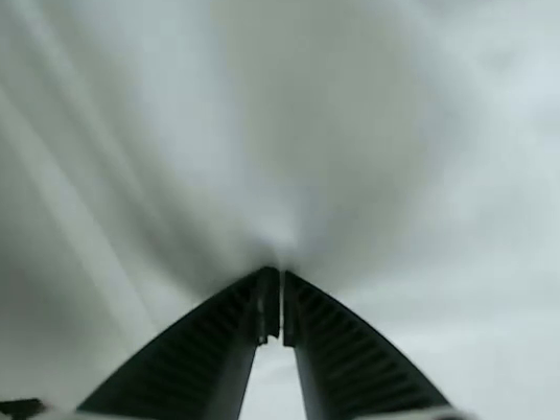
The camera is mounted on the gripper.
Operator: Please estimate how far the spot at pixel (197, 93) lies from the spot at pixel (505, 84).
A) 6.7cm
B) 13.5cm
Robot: A
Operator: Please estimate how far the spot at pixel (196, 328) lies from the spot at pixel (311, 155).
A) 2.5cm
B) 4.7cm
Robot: B
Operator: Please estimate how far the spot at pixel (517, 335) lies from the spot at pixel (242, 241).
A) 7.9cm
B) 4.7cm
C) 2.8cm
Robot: A
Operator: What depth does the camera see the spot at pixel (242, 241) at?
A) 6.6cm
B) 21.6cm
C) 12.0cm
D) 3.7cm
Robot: C
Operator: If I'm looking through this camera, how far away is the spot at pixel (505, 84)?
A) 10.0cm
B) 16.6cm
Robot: A
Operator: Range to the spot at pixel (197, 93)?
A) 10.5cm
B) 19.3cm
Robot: A
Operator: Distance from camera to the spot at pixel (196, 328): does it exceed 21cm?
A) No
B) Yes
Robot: A
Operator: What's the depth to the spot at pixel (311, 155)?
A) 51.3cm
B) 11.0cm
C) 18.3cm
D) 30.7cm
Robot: B
